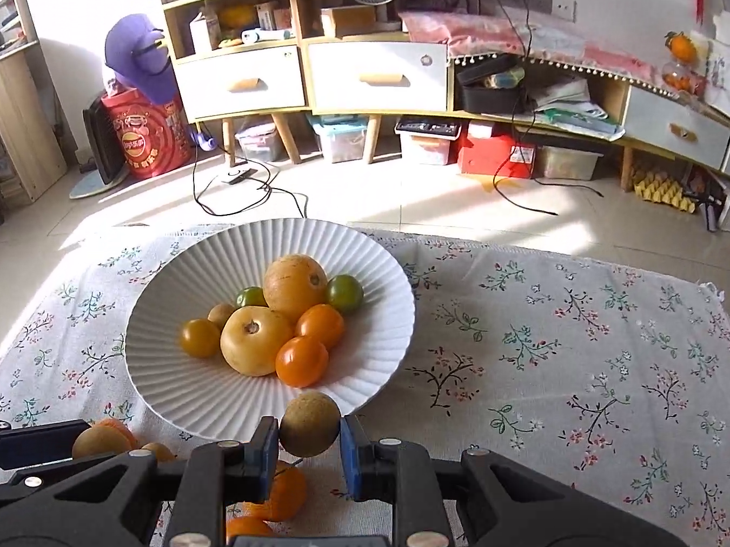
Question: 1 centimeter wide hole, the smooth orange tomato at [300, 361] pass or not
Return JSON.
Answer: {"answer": false}

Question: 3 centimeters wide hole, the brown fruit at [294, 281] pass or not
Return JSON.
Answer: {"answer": false}

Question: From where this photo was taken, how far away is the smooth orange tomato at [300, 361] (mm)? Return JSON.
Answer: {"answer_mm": 241}

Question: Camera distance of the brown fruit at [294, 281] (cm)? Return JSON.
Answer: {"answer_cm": 27.3}

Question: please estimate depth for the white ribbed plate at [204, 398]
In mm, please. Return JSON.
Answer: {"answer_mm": 250}

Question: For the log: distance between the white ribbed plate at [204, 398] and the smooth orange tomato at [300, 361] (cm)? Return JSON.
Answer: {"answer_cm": 6.7}

